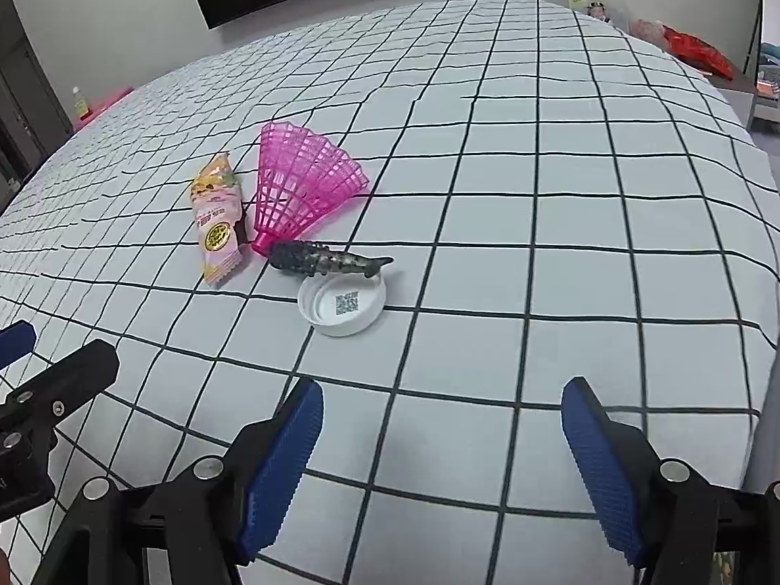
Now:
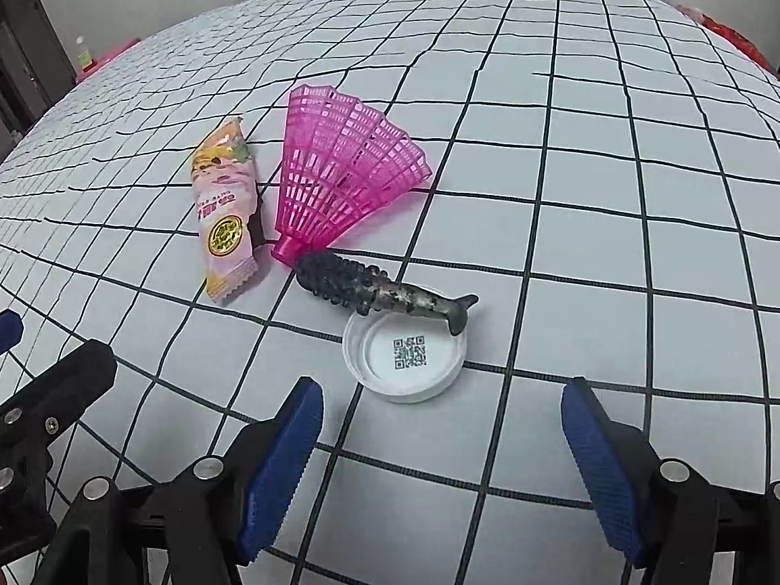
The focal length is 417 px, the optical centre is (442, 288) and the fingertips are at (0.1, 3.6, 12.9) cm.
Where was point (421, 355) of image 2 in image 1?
[355, 304]
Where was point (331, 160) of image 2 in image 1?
[291, 175]
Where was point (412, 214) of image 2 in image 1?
[356, 212]
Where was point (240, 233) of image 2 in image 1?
[228, 233]
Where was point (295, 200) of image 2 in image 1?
[266, 206]
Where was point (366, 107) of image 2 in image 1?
[314, 135]
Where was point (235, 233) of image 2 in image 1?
[224, 234]
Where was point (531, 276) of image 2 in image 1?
[440, 246]
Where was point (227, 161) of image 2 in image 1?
[218, 187]
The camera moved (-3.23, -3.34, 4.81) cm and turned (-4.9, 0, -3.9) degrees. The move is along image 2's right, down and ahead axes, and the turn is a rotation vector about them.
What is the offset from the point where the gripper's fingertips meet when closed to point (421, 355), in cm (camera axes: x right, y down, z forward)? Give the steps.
In image 1: (355, 304)
Lens distortion: small
Corrected for the turn = (355, 304) rotated by (4.9, 0, 3.9) degrees = (355, 262)
Parallax in y = 262 - 355 = -93 px
Pixels from centre = 262 - 288 = -26 px
Depth = (focal length · move down - pixels from centre · move ahead) / parallax = (417 · (-3.34) - (-26) · 4.81) / (-93) = (-1392.78 - (-125.06)) / (-93) = -1267.72 / (-93) = 13.6 cm
Right of the camera = (x - centre x) · depth / focal length = (421 - 442) · 13.6 / 417 = -0.7 cm
Down from the camera = (y - centre y) · depth / focal length = (355 - 288) · 13.6 / 417 = 2.2 cm
From the fingertips = (right, down, depth) - fingertips = (-0.7, 2.2, 13.6) - (0.1, 3.6, 12.9) = (-0.8, -1.4, 0.7) cm
Between the fingers? maybe
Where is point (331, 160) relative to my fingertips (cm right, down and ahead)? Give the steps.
In image 1: (291, 175)
Lens distortion: too large to triangulate
Depth by eye ≈ 14.8 cm
Right of the camera ≈ -4.2 cm
Down from the camera ≈ -4.8 cm
From the fingertips = (right, down, depth) - fingertips = (-4.2, -4.8, 14.8) - (0.1, 3.6, 12.9) = (-4.3, -8.4, 1.9) cm
Between the fingers? no
